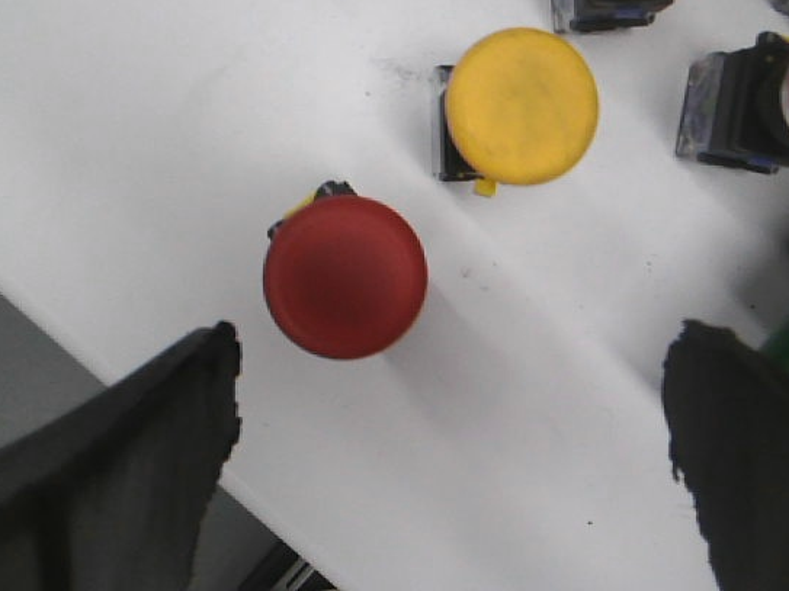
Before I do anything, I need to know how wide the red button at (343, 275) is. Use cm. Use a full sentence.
Edge to edge, the red button at (343, 275) spans 3.8 cm.
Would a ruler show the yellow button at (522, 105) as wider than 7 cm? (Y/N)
N
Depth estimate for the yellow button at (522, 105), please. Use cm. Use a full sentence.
Seen from the camera, the yellow button at (522, 105) lies at a depth of 17.2 cm.
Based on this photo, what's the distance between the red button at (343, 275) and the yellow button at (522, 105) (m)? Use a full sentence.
From the red button at (343, 275) to the yellow button at (522, 105) it is 0.059 m.
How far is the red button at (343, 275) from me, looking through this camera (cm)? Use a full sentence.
In camera coordinates, the red button at (343, 275) has a depth of 16.6 cm.
